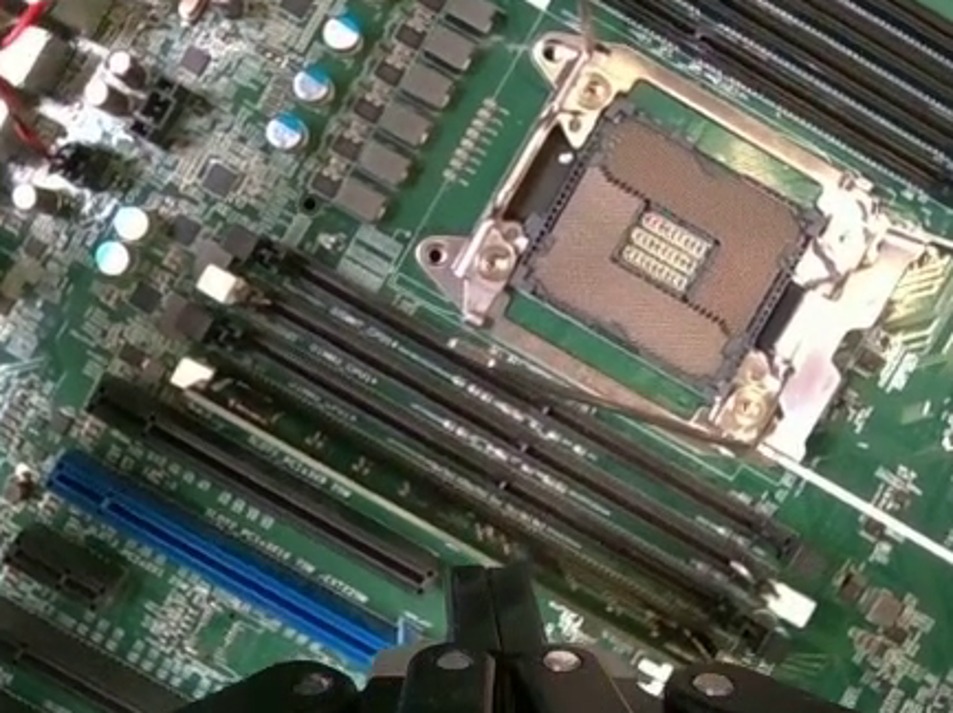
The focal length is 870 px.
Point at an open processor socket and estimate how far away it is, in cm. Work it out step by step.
Pixel: (656, 243)
Edges: (515, 163), (841, 351)
Size in pixels = sqrt((841 - 515)**2 + (351 - 163)**2) = 376 px
Real size ~ 8.7 cm
Depth = focal length * real size / size in pixels = 870 * 8.7 / 376 = 20.1 cm
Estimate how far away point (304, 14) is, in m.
0.21
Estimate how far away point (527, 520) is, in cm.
20.9
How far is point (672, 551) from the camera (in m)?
0.21
